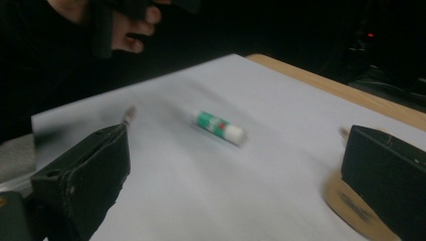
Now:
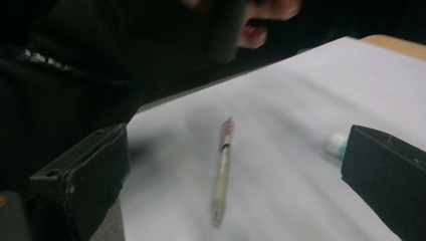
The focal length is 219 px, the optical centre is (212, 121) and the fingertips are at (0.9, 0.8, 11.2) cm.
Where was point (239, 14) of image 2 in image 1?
[106, 24]
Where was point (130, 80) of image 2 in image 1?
[38, 68]
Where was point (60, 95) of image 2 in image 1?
out of view
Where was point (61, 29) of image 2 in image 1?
out of view
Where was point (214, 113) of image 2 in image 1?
[125, 106]
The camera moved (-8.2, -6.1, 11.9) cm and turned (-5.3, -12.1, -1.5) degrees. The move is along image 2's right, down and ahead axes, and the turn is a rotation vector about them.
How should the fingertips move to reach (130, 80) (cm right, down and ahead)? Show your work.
Match in image 1: (38, 68)
Lens distortion: small
With the camera's turn undone = (38, 68) rotated by (5.3, 12.1, 1.5) degrees = (102, 51)
Shift in y = 51 - 80 = -29 px
Pixels from centre = 51 - 121 = -70 px
Depth = (focal length * move down - pixels from centre * move ahead) / shift = (219 * (-6.1) - (-70) * 11.9) / (-29) = (-1335.9 - (-833)) / (-29) = -502.9 / (-29) = 17.3 cm
Right of the camera = (x - centre x) * depth / focal length = (130 - 212) * 17.3 / 219 = -6.5 cm
Down from the camera = (y - centre y) * depth / focal length = (80 - 121) * 17.3 / 219 = -3.2 cm
From the fingertips = (right, down, depth) - fingertips = (-6.5, -3.2, 17.3) - (0.9, 0.8, 11.2) = (-7.4, -4.0, 6.1) cm
Between the fingers? no
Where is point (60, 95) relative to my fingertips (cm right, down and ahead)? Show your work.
Match in image 1: out of view, so can't triangulate
Depth by eye ~ 17.3 cm
Right of the camera = (x - centre x) * depth / focal length = (60 - 212) * 17.3 / 219 = -12.0 cm
Down from the camera = (y - centre y) * depth / focal length = (95 - 121) * 17.3 / 219 = -2.1 cm
From the fingertips = (right, down, depth) - fingertips = (-12.0, -2.1, 17.3) - (0.9, 0.8, 11.2) = (-12.9, -2.9, 6.1) cm
Between the fingers? no
